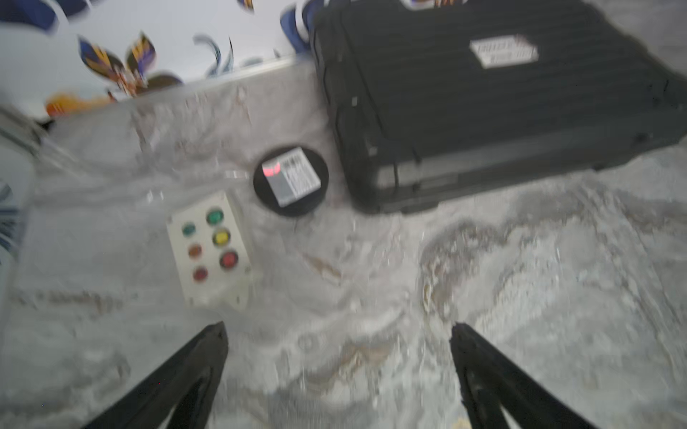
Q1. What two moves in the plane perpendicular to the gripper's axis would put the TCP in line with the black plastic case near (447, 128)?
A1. 0.098m to the right, then 0.046m up.

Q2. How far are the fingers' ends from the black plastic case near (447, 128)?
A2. 0.193m.

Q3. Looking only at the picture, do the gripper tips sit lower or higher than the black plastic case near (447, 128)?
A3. Lower.

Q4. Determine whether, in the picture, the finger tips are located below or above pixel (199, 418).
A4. Above.

